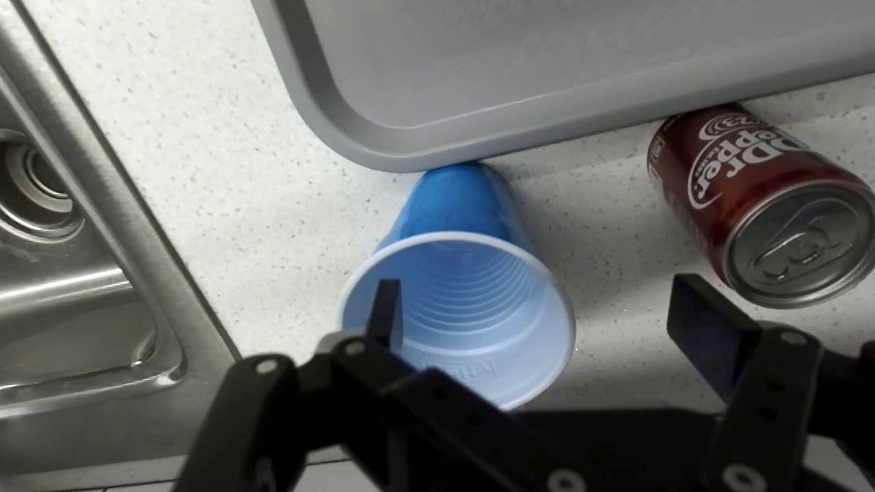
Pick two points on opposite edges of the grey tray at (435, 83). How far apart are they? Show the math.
Real size ≈ 25.5 cm
Opposite edges: (286, 85), (804, 85)
Size in the image = 804 - 286 = 518 px
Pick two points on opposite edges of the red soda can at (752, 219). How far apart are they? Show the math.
Real size ≈ 6.1 cm
Opposite edges: (718, 275), (800, 142)
Size in the image = √((800 - 718)² + (275 - 142)²) = 156 px
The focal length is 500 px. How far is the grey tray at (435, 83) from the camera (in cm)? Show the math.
Distance = focal length × real size / size in the image = 500 × 25.5 / 518 = 24.6 cm
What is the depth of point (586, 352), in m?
0.347
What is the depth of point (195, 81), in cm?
27.4
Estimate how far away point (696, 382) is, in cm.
35.0
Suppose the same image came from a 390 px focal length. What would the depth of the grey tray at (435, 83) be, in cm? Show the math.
Distance = focal length × real size / size in the image = 390 × 25.5 / 518 = 19.2 cm
